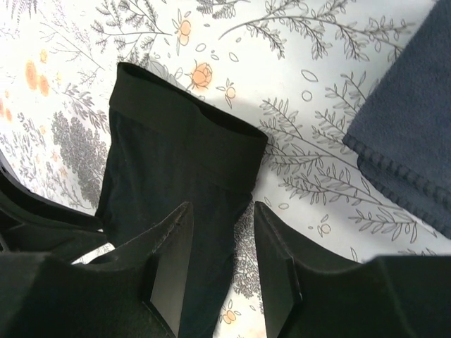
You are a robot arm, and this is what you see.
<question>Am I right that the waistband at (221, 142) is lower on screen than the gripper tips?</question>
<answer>Nope</answer>
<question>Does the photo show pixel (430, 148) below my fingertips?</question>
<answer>Nope</answer>
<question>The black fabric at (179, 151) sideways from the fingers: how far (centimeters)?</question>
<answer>Left: 3.4 centimeters</answer>
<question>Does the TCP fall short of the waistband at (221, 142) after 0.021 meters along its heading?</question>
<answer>Yep</answer>
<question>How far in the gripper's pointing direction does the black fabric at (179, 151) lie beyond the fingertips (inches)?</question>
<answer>~2.6 inches</answer>
